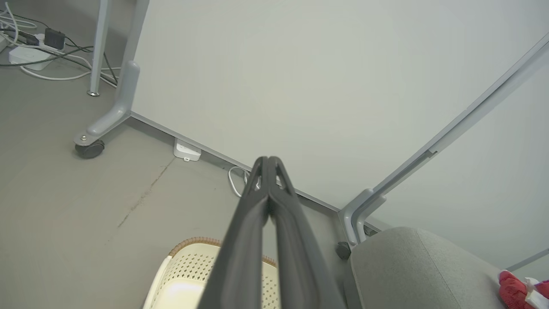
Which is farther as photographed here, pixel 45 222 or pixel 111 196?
pixel 111 196

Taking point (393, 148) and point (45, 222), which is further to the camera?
point (393, 148)

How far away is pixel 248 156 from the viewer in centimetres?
79.2

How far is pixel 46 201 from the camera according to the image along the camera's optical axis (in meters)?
0.45

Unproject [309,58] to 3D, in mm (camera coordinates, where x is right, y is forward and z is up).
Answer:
(102, 600, 255)

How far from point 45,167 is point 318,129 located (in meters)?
0.78

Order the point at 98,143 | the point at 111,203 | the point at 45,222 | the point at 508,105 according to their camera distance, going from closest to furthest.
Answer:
the point at 45,222
the point at 111,203
the point at 98,143
the point at 508,105

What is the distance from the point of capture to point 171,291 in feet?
1.49

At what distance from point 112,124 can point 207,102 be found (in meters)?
0.29

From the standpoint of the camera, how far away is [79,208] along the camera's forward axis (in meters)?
0.48

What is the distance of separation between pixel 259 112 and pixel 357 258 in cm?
56.3

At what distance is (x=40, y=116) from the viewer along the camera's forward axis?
0.59m

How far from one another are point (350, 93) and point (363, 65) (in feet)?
0.28

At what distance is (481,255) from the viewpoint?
110.3 cm

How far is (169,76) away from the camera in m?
0.64

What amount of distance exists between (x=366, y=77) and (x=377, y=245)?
0.51 meters

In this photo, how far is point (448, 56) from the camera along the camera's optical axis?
0.58 m

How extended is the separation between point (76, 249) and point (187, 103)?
0.47 meters

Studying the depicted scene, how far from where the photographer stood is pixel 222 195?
749 mm

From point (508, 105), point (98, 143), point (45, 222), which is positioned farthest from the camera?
point (508, 105)

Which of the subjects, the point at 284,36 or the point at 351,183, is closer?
the point at 284,36

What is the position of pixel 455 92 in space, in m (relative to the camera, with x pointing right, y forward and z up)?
(0.570, 0.641, 0.171)

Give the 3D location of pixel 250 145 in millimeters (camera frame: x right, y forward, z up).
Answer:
(-88, 766, 6)
